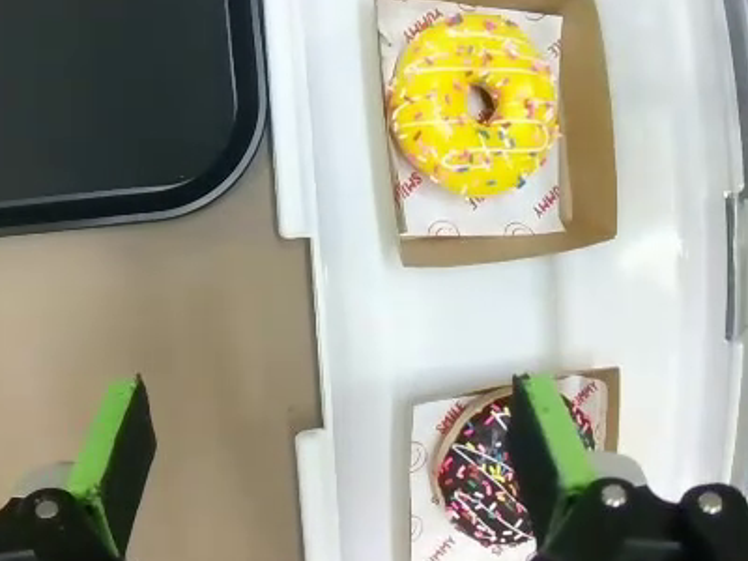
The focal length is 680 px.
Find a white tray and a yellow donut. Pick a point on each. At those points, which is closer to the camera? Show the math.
White tray: at (636, 303), depth ≈ 38.0 cm
Yellow donut: at (487, 154), depth ≈ 31.9 cm
Depths: 31.9 < 38.0
Closer to the camera: yellow donut
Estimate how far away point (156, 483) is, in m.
0.33
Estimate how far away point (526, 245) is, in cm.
34.6
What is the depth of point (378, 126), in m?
0.34
